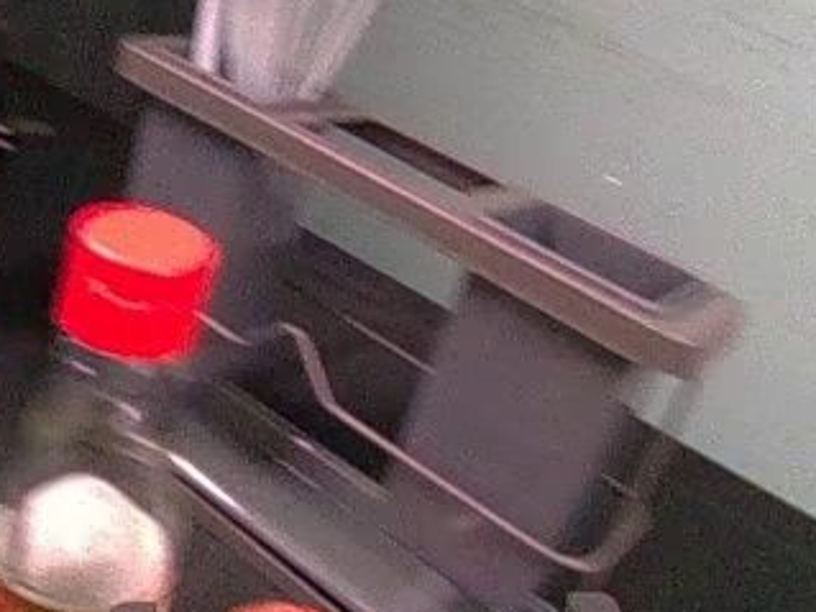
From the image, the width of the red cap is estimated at 3 cm.
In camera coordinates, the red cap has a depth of 20 cm.
